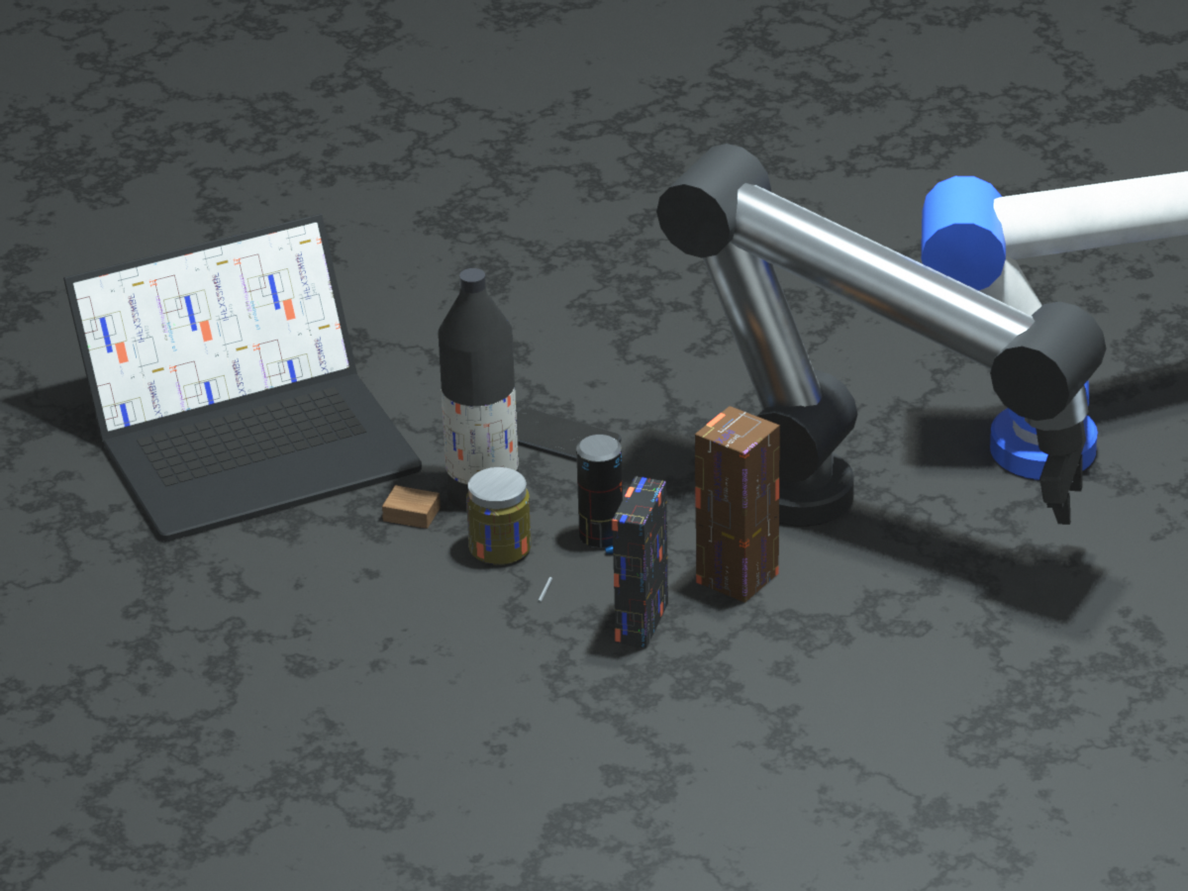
larger camera distance the point at <1145, 159> or the box near <737, 503>	The point at <1145, 159>
the laptop near <231, 379> distance from lens	15 feet
estimated 3D distance, the point at <1145, 159> to the box near <737, 503>	4 feet
Distance (the can near <598, 488>, the point at <202, 260>)	2 feet
measured depth of the can near <598, 488>	14 feet
direct distance the point at <995, 277>–the laptop near <231, 379>	3 feet
the point at <805, 445> camera depth	14 feet
